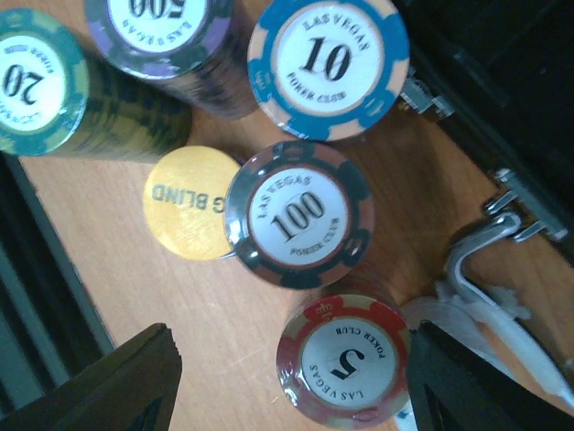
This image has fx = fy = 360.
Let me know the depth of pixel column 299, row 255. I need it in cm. Approximately 9 cm
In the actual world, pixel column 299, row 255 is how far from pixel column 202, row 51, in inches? Approximately 2 in
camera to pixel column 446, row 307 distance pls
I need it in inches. Approximately 6 in
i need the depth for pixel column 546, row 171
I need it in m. Approximately 0.12 m
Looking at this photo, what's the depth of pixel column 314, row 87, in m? Approximately 0.09 m
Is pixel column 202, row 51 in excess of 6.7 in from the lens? No
